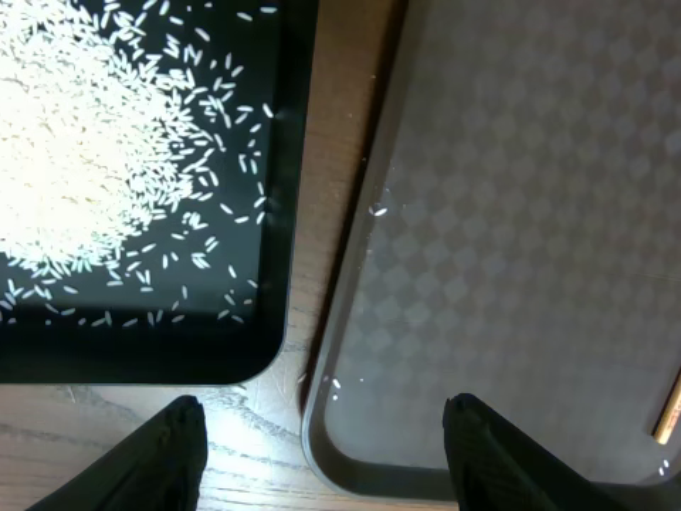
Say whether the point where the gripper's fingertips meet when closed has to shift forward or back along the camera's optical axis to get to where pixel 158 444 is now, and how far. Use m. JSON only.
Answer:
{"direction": "back", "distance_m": 0.026}

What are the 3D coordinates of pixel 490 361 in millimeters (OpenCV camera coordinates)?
(86, 61, 269)

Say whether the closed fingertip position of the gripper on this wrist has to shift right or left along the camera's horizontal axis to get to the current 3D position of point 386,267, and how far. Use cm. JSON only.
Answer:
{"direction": "right", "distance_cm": 2.9}

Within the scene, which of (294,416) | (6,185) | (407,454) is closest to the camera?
(6,185)

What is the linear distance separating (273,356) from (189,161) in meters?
0.10

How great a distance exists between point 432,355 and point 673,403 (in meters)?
0.18

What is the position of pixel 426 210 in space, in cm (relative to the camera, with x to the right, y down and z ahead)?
(4.4, -2.3, 23.9)

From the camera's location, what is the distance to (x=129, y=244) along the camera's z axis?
208 mm

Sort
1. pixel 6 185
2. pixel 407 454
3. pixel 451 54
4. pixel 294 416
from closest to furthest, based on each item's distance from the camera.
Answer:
pixel 6 185 → pixel 451 54 → pixel 294 416 → pixel 407 454

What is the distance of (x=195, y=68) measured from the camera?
198 mm

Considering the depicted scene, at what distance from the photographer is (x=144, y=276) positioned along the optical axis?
0.21 metres

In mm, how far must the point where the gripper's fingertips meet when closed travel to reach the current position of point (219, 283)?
140

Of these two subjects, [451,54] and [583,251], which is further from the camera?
[583,251]

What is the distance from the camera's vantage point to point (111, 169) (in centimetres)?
19.9

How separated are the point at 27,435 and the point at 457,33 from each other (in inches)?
11.28

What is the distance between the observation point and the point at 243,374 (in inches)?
7.81

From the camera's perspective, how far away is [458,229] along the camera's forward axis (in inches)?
9.68

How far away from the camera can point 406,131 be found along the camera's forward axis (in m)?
0.23

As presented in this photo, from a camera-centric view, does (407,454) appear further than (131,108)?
Yes

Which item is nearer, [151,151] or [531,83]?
[151,151]

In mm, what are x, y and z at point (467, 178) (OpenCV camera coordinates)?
(65, -40, 241)

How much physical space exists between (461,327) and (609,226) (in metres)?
0.10

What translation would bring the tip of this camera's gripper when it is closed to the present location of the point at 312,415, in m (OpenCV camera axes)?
(-0.010, 0.052, 0.152)

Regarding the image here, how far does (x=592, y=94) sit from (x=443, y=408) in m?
0.19

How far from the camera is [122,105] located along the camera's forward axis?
0.20 meters

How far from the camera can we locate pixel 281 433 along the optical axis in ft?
0.82

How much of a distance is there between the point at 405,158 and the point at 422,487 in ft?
0.62
